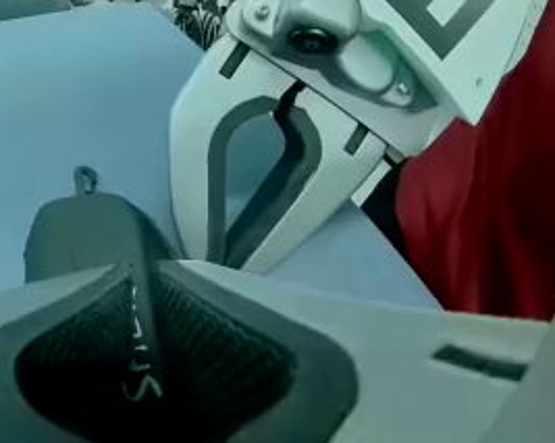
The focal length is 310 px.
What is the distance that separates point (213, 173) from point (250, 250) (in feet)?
0.136

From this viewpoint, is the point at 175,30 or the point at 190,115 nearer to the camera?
the point at 190,115

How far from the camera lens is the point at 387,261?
0.225 m

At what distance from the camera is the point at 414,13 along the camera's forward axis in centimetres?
10.7

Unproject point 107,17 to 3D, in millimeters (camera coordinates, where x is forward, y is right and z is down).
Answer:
(398, -269, -338)

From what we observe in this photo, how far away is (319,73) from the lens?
12.9 cm

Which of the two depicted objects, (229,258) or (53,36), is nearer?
(229,258)

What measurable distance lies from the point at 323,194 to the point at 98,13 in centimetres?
53.2

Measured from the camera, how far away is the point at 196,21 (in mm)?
1635

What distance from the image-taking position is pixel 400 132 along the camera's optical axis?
148 millimetres

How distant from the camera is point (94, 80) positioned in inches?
11.15

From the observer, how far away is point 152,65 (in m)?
0.324

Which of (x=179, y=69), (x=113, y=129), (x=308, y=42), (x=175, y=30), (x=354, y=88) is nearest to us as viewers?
(x=308, y=42)

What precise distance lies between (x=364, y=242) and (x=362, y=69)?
0.129m

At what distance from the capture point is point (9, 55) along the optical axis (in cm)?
27.6

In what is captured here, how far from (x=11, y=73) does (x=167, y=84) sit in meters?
0.206

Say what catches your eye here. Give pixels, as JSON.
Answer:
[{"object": "case", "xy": [90, 231]}]

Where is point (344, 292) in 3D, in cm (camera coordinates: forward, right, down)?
(20.7, 4.0, 4.2)
